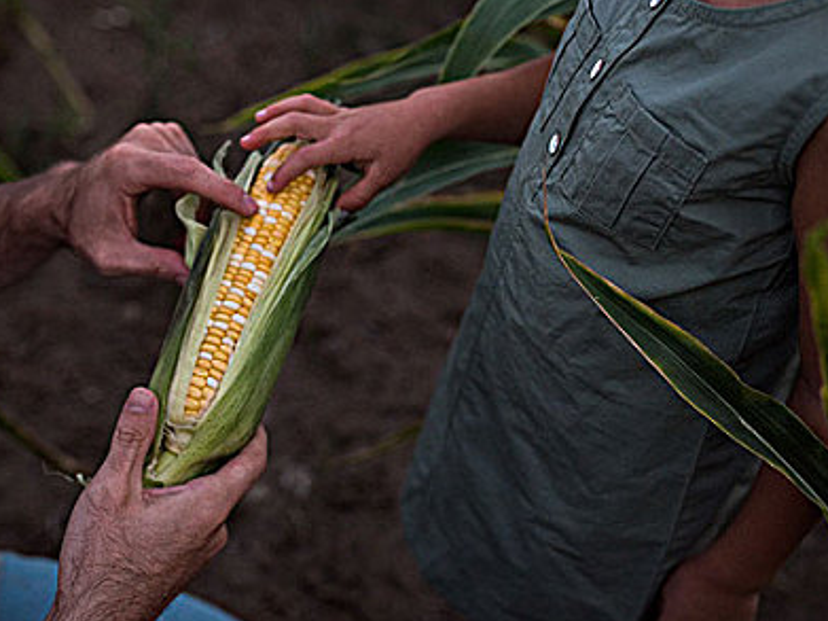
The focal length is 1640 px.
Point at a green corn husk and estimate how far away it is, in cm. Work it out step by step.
Location: (255, 333)
Edge pixels: (178, 482), (318, 172)
Apparent size = √((318 − 178)² + (482 − 172)²) = 340 px
Physical size ≈ 20.0 cm
Depth = focal length × physical size ÷ apparent size = 1640 × 20.0 ÷ 340 = 96.5 cm
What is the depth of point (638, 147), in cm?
90.3
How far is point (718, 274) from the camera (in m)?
0.908
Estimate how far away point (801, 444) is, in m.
0.826
